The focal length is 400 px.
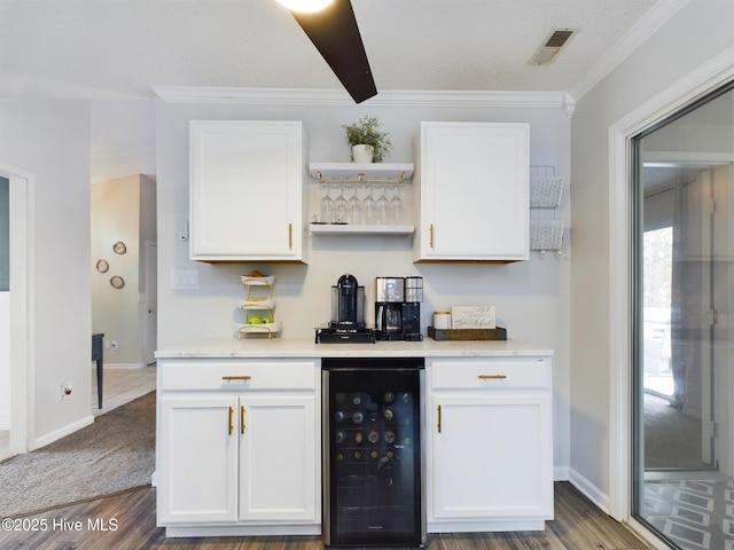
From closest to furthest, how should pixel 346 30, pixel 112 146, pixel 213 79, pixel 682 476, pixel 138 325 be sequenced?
pixel 346 30 → pixel 682 476 → pixel 213 79 → pixel 112 146 → pixel 138 325

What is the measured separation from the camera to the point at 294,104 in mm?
2580

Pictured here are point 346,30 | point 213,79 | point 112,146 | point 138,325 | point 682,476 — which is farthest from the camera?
point 138,325

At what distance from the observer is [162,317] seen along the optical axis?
8.29 feet

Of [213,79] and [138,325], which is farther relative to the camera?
[138,325]

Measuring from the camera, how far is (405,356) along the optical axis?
6.38 ft

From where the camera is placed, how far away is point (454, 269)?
8.52 ft

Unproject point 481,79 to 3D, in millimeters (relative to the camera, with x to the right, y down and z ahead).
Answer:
(691, -1183, 2416)

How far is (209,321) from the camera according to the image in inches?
101

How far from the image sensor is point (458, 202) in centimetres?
224

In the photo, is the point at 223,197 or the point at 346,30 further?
the point at 223,197

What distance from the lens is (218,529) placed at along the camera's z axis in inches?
78.5

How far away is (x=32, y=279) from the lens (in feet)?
10.1

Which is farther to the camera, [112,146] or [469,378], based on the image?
[112,146]

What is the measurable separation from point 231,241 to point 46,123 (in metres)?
2.34

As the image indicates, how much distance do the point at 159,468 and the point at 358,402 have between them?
1.00 m

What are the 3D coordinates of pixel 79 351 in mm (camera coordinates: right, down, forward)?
(-2561, 680, 3559)

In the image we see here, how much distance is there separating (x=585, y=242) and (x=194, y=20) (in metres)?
2.43

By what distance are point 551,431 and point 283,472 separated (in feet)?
4.33

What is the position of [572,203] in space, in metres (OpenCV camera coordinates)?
(1.33, -0.46, 2.58)

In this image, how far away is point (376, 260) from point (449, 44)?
1.27m

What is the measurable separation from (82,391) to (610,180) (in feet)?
14.4

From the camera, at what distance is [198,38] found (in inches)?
79.4
